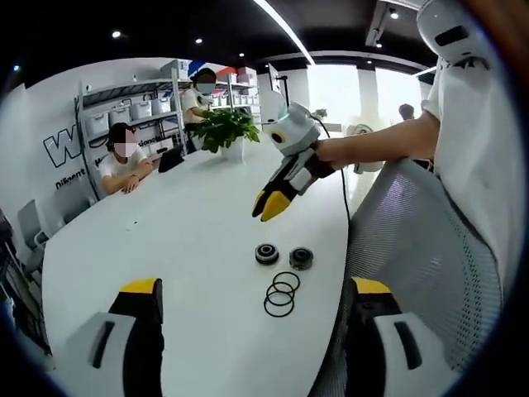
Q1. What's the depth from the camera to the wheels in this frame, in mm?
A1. 296 millimetres

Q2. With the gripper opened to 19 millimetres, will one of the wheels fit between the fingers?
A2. no

